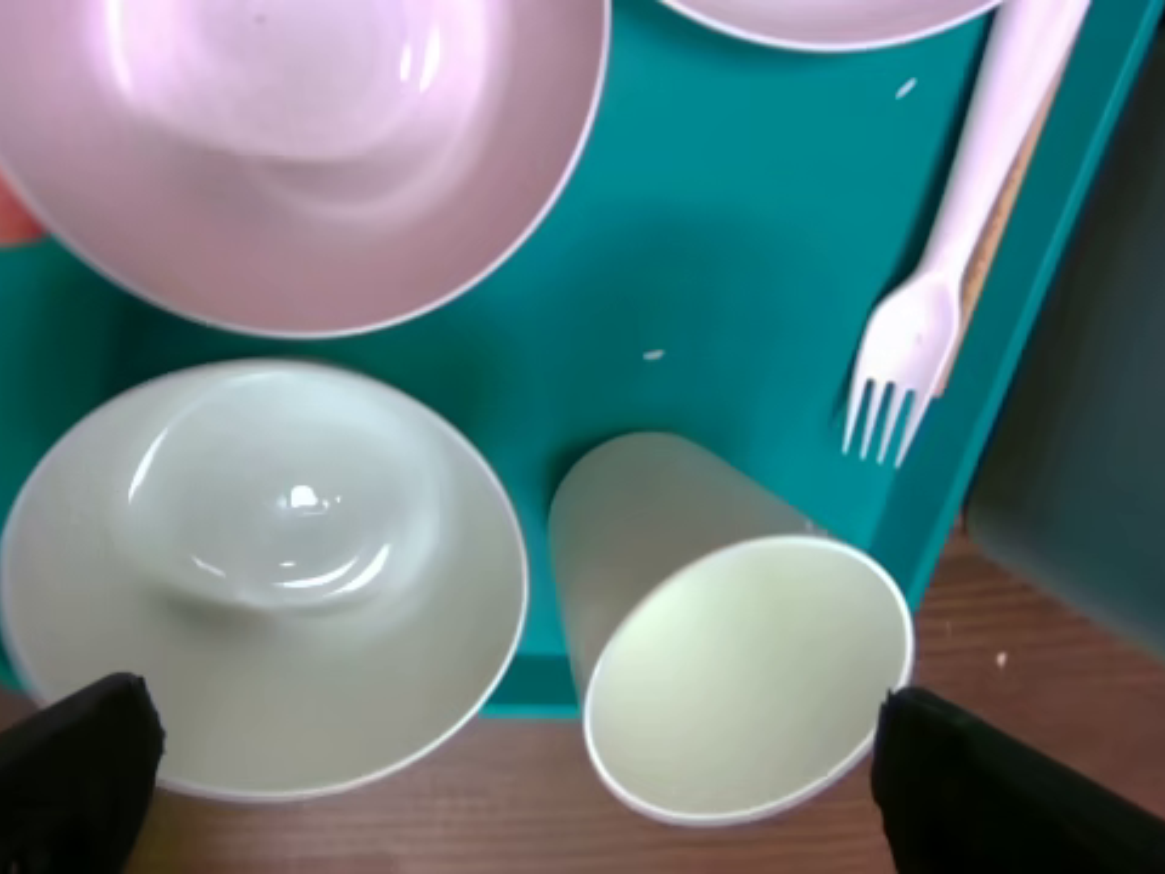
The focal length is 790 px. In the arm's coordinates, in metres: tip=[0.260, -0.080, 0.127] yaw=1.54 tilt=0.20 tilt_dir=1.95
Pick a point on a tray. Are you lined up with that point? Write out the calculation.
Tray: pixel (719, 251)
Going straight down, the gripper lands at: (440, 428)
Error right in the image ≈ 0.082 m
Error up in the image ≈ 0.035 m
Image right, in the arm's axes = (cos(yaw), sin(yaw)) = (cos(1.54), sin(1.54)) = (0.031, 1.000)
Image up, in the arm's axes = (-sin(yaw), cos(yaw)) = (-1.000, 0.031)
Move = error right · image right + error up · image up = 0.082 · (0.031, 1.000) + 0.035 · (-1.000, 0.031) = (-0.032, 0.083) m
Target = tip + move = (0.260, -0.080) + (-0.032, 0.083) = (0.228, 0.003) m
Distance to move = √((-0.032)² + 0.083²) = 0.089 m
Lined up (within 0.02 m)? 0.089 ≥ 0.02, so no
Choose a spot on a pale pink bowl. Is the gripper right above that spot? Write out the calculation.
Pale pink bowl: pixel (287, 241)
Going straight down, the gripper lands at: (440, 428)
Error right in the image ≈ -0.033 m
Error up in the image ≈ 0.041 m
Image right, in the arm's axes = (cos(yaw), sin(yaw)) = (cos(1.54), sin(1.54)) = (0.031, 1.000)
Image up, in the arm's axes = (-sin(yaw), cos(yaw)) = (-1.000, 0.031)
Move = error right · image right + error up · image up = -0.033 · (0.031, 1.000) + 0.041 · (-1.000, 0.031) = (-0.042, -0.032) m
Target = tip + move = (0.260, -0.080) + (-0.042, -0.032) = (0.218, -0.112) m
Distance to move = √((-0.042)² + (-0.032)²) = 0.053 m
Lined up (within 0.02 m)? 0.053 ≥ 0.02, so no
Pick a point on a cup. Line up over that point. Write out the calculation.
Cup: pixel (741, 639)
Going straight down, the gripper lands at: (440, 428)
Error right in the image ≈ 0.080 m
Error up in the image ≈ -0.065 m
Image right, in the arm's axes = (cos(yaw), sin(yaw)) = (cos(1.54), sin(1.54)) = (0.031, 1.000)
Image up, in the arm's axes = (-sin(yaw), cos(yaw)) = (-1.000, 0.031)
Move = error right · image right + error up · image up = 0.080 · (0.031, 1.000) + (-0.065) · (-1.000, 0.031) = (0.067, 0.078) m
Target = tip + move = (0.260, -0.080) + (0.067, 0.078) = (0.327, -0.002) m
Distance to move = √(0.067² + 0.078²) = 0.103 m
Lined up to begin with (within 0.02 m)? 0.103 ≥ 0.02, so no
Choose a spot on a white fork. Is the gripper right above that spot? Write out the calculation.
White fork: pixel (913, 326)
Going straight down, the gripper lands at: (440, 428)
Error right in the image ≈ 0.142 m
Error up in the image ≈ 0.013 m
Image right, in the arm's axes = (cos(yaw), sin(yaw)) = (cos(1.54), sin(1.54)) = (0.031, 1.000)
Image up, in the arm's axes = (-sin(yaw), cos(yaw)) = (-1.000, 0.031)
Move = error right · image right + error up · image up = 0.142 · (0.031, 1.000) + 0.013 · (-1.000, 0.031) = (-0.009, 0.142) m
Target = tip + move = (0.260, -0.080) + (-0.009, 0.142) = (0.251, 0.062) m
Distance to move = √((-0.009)² + 0.142²) = 0.142 m
Lined up (within 0.02 m)? 0.142 ≥ 0.02, so no
